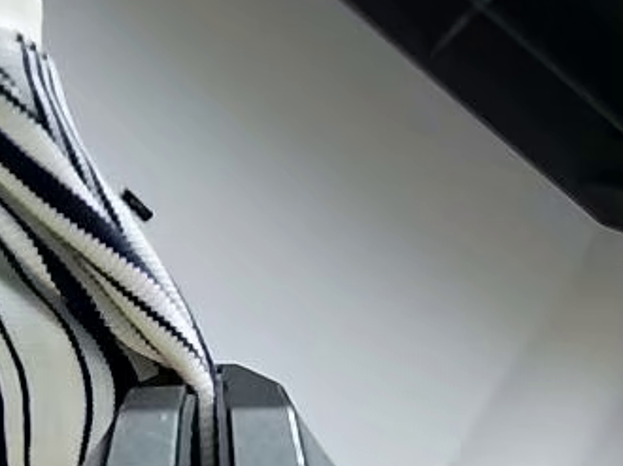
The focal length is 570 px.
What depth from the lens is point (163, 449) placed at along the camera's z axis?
0.067 metres

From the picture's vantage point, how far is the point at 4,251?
92 mm

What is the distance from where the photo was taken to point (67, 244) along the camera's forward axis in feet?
0.292

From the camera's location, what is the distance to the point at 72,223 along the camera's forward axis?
8.6 cm

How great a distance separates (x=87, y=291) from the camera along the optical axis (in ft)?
0.302

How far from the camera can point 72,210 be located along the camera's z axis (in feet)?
0.286

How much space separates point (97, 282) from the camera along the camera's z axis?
0.091 meters

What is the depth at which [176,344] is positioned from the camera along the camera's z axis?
87 millimetres
